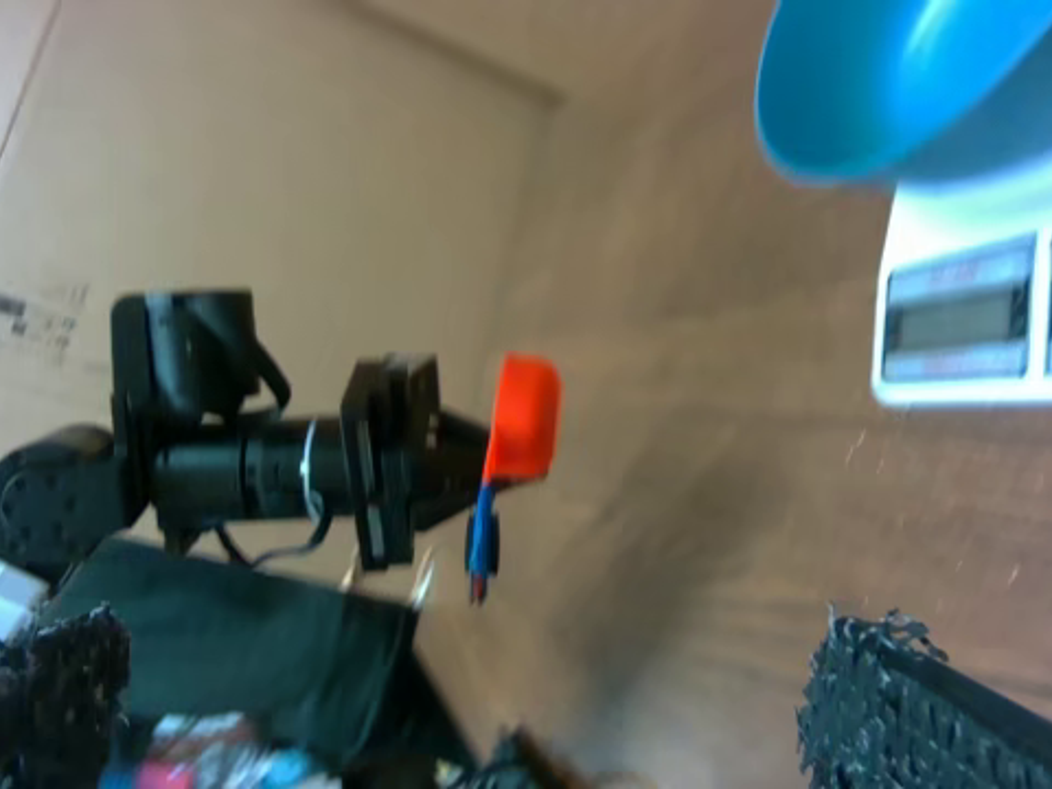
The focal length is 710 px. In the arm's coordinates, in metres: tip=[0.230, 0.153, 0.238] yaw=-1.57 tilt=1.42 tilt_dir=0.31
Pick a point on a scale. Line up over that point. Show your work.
Scale: at (1031, 283)
Spot straight below the gripper: right of the picture
Offset right in the picture ≈ 0.035 m, ignoring height (the point only appears left of the landing spot because of the viewpoint)
Offset up in the picture ≈ 0.182 m
Picture right, in the arm's axes = (cos(yaw), sin(yaw)) = (cos(-1.57), sin(-1.57)) = (0.001, -1.000)
Picture up, in the arm's axes = (-sin(yaw), cos(yaw)) = (1.000, 0.001)
Move = offset right * picture right + offset up * picture up = 0.035 * (0.001, -1.000) + 0.182 * (1.000, 0.001) = (0.182, -0.035) m
Goal = tip + move = (0.230, 0.153) + (0.182, -0.035) = (0.412, 0.118) m
Distance to move = sqrt(0.182^2 + (-0.035)^2) = 0.185 m
Already lined up (within 0.02 m)? 0.185 >= 0.02, so no
